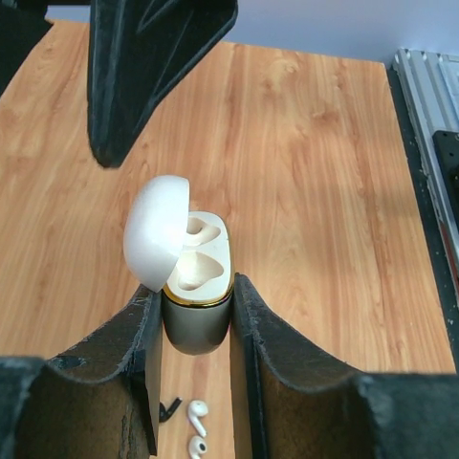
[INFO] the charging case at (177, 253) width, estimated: 3 centimeters.
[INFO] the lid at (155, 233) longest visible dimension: 3 centimeters.
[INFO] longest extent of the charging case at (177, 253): 5 centimeters.
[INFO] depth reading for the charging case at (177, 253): 12 centimeters.
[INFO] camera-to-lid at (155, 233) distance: 12 centimeters.
